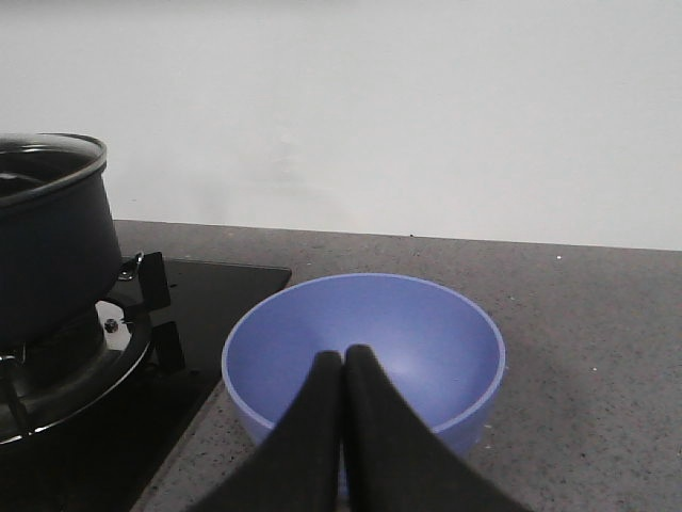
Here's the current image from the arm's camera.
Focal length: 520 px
which is deeper the spot at (9, 156) or the spot at (432, 131)
1. the spot at (9, 156)
2. the spot at (432, 131)
Answer: 2.
Find the difference in distance from the camera, the spot at (339, 265) versus the spot at (38, 262).
1. 15 cm
2. 44 cm
3. 22 cm
4. 31 cm
Answer: 3.
Estimate the distance that separates the spot at (9, 156) and the spot at (339, 265).
1. 29 cm
2. 15 cm
Answer: 1.
How far from the camera would you say the spot at (604, 95) is?
1. 232 cm
2. 505 cm
3. 107 cm
4. 49 cm
Answer: 4.
Going by depth from the camera, is the spot at (7, 161) the nearer one relative to the spot at (215, 271)?
1. No
2. Yes
Answer: 2.
